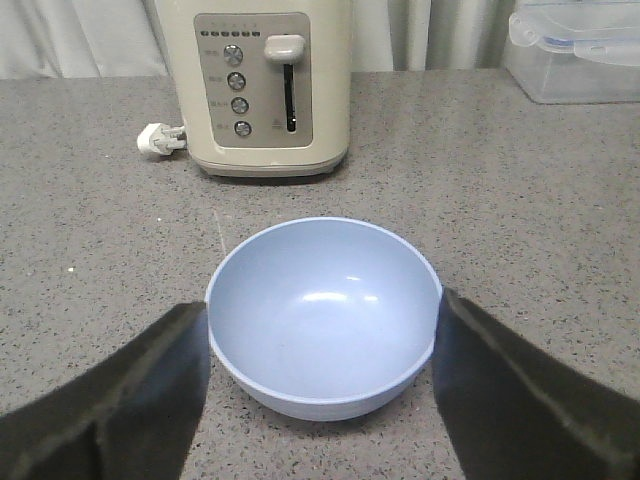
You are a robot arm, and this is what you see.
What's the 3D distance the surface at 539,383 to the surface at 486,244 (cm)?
I'd say 32.5 cm.
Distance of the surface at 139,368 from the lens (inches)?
I'd say 3.2 in.
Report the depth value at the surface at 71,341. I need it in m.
0.323 m or so.
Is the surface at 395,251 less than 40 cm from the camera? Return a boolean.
True
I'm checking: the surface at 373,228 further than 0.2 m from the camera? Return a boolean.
True
